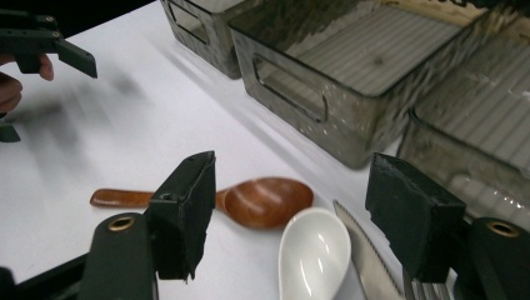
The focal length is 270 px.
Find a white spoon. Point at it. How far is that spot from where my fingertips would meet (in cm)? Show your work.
Where the fingertips would meet: at (286, 166), depth ≈ 11.2 cm
White spoon: at (315, 246), depth ≈ 16.4 cm
Ahead = object depth − fingertip depth = 16.4 − 11.2 = 5.2 cm
Right of the fingertips ≈ 2.2 cm
Down from the fingertips ≈ 5.2 cm
Straight-line distance = √(ahead² + right² + down²) = √(5.2² + 2.2² + 5.2²) = 7.7 cm
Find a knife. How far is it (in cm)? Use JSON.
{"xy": [380, 285], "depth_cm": 15.8}
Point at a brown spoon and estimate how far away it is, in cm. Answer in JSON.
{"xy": [261, 201], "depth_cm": 18.6}
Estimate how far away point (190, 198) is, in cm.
6.9
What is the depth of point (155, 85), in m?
0.327
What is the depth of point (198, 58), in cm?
35.1
